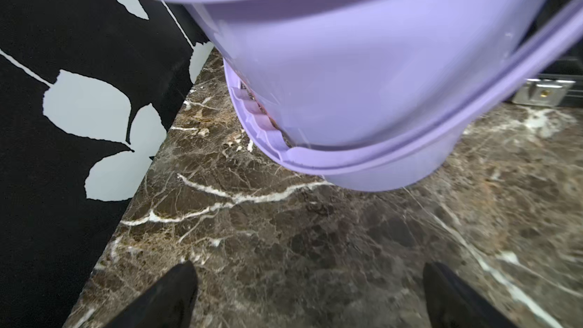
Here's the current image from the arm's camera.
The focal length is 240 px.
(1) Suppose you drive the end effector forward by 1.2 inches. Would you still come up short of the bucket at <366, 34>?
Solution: No
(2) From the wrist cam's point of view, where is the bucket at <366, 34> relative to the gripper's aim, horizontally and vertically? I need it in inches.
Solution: right: 0.7, up: 3.2
